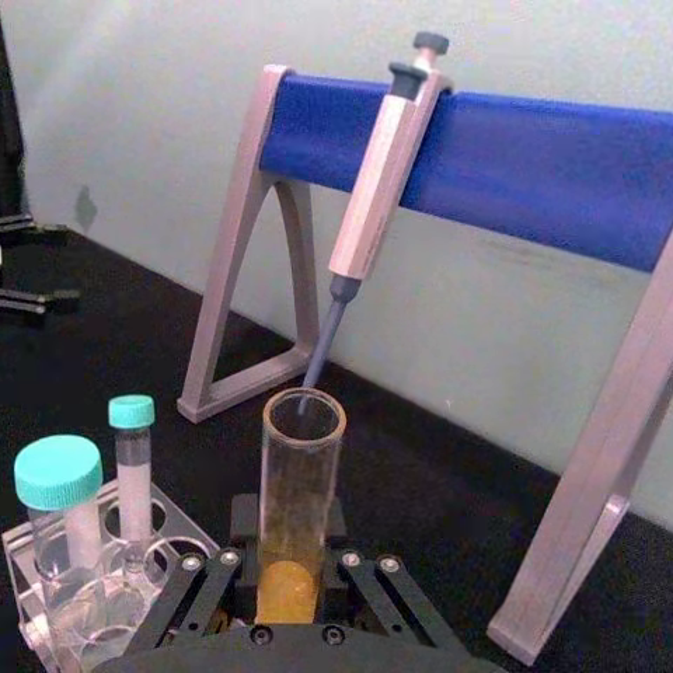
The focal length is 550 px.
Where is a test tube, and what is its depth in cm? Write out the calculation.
Location: (131, 412)
Edge pixels: (131, 396), (131, 572)
Apparent size = 572 - 396 = 176 px
Actual size ≈ 8.4 cm
Depth = focal length · actual size / apparent size = 550 · 8.4 / 176 = 26.2 cm
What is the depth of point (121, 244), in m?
0.812
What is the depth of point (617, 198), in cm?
25.0
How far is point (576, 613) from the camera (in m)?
0.319
